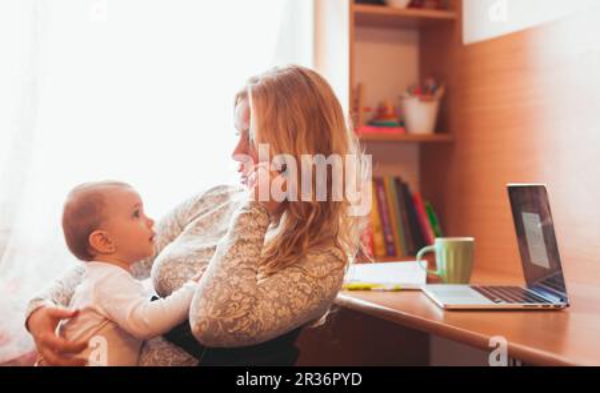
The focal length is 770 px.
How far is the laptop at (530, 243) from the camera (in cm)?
161.2
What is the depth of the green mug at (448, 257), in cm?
186.1
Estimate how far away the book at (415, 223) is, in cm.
253.1
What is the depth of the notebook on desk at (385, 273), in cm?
199.1
